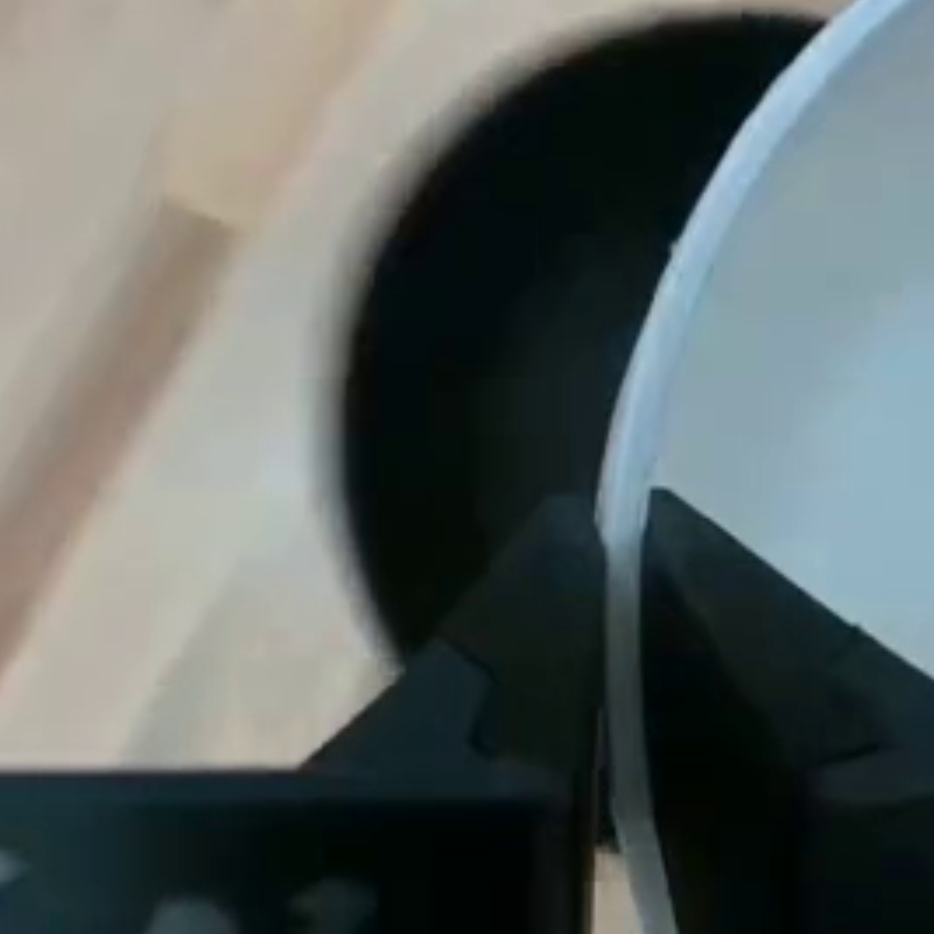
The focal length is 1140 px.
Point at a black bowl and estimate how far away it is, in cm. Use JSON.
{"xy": [533, 236], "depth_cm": 20.8}
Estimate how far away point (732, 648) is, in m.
0.073
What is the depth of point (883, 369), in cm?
13.6
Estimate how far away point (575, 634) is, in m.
0.075
